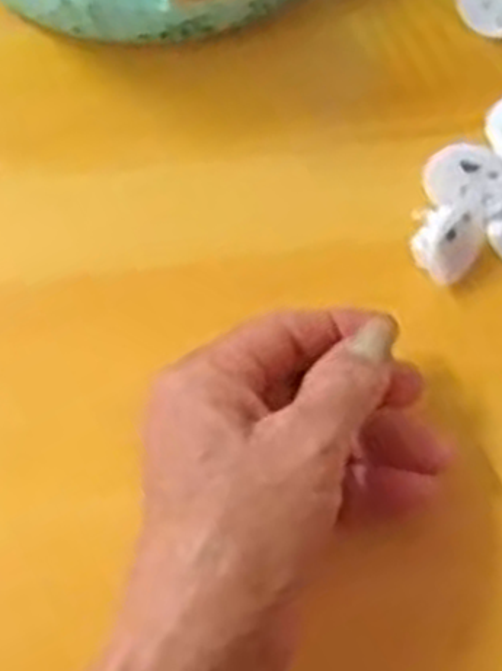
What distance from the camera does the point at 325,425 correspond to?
0.343 m

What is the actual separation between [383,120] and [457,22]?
6.4 centimetres

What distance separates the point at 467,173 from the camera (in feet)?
1.468

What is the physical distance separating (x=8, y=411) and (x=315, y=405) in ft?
0.424

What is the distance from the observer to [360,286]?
449 millimetres

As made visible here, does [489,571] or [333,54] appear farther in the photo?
[333,54]

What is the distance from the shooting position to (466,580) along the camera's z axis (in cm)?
40.4

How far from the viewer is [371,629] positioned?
1.300 ft

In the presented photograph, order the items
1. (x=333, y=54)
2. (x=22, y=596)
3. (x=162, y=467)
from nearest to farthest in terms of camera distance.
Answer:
(x=162, y=467) < (x=22, y=596) < (x=333, y=54)

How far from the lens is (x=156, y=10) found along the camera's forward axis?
45.4cm

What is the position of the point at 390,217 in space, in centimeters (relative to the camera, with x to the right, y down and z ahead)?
(5.5, -4.6, 45.7)

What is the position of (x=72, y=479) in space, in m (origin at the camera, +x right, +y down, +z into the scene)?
(-0.064, 0.051, 0.420)

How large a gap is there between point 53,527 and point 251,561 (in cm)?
11.6

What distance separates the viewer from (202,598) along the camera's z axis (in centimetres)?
31.6

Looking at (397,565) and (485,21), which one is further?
(485,21)

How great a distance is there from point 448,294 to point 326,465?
0.131 metres

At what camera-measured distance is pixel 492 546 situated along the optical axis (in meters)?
0.408

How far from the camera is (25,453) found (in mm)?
418

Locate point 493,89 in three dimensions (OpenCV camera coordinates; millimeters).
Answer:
(101, -102, 482)

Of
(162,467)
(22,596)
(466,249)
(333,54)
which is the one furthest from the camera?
(333,54)

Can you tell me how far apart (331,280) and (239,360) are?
0.310ft

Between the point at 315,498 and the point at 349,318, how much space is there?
8.6 cm
